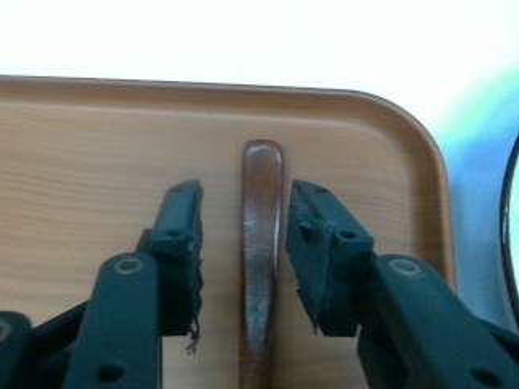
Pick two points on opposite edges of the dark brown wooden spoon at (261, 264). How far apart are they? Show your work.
Actual size ≈ 1.3 cm
Edge pixels: (242, 264), (278, 264)
Apparent size = 278 - 242 = 36 px
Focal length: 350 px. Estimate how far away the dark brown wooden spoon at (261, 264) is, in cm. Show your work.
Depth = focal length × actual size / apparent size = 350 × 1.3 / 36 = 12.6 cm
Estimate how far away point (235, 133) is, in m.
0.148
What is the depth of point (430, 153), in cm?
12.5
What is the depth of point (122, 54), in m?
0.176
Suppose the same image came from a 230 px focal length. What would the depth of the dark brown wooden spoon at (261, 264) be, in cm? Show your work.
Depth = focal length × actual size / apparent size = 230 × 1.3 / 36 = 8.3 cm
